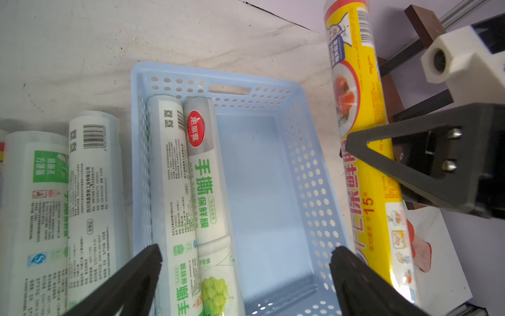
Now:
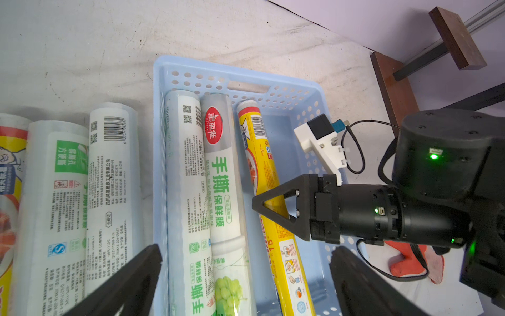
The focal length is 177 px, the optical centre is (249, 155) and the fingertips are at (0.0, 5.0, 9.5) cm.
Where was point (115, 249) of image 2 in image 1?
[97, 255]
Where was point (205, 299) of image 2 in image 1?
[191, 299]
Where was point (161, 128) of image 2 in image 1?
[142, 133]
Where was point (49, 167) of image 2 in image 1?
[27, 178]
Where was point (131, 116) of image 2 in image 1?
[111, 123]
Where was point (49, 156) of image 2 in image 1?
[26, 167]
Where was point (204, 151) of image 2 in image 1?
[187, 154]
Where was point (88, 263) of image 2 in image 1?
[70, 271]
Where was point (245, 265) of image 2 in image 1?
[231, 264]
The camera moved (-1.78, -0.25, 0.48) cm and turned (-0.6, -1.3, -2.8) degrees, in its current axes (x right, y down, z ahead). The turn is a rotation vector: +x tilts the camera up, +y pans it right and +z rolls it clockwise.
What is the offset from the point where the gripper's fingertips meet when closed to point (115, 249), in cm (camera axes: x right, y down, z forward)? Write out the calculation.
Match in image 1: (97, 255)
Lens distortion: small
Corrected for the turn = (97, 255) rotated by (0.6, 1.3, 2.8) degrees = (100, 243)
Shift in x = 100 - 115 = -15 px
Pixels from centre = 100 - 249 = -149 px
Depth = (focal length * move right - pixels from centre * move ahead) / shift = (177 * (-1.78) - (-149) * 0.48) / (-15) = (-315.06 - (-71.52)) / (-15) = -243.54 / (-15) = 16.2 cm
Right of the camera ~ -12.2 cm
Down from the camera ~ 8.1 cm
From the fingertips = (right, down, depth) - fingertips = (-12.2, 8.1, 16.2) - (0.0, 5.0, 9.5) = (-12.2, 3.1, 6.7) cm
If I closed now, would that point be between the fingertips? no
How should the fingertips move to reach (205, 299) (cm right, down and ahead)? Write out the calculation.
Match in image 1: (191, 299)
Lens distortion: small
Corrected for the turn = (191, 299) rotated by (0.6, 1.3, 2.8) degrees = (189, 292)
Shift in x = 189 - 205 = -16 px
Pixels from centre = 189 - 249 = -60 px
Depth = (focal length * move right - pixels from centre * move ahead) / shift = (177 * (-1.78) - (-60) * 0.48) / (-16) = (-315.06 - (-28.8)) / (-16) = -286.26 / (-16) = 17.9 cm
Right of the camera ~ -4.4 cm
Down from the camera ~ 13.6 cm
From the fingertips = (right, down, depth) - fingertips = (-4.4, 13.6, 17.9) - (0.0, 5.0, 9.5) = (-4.4, 8.6, 8.4) cm
If I closed now, would that point be between the fingertips? no
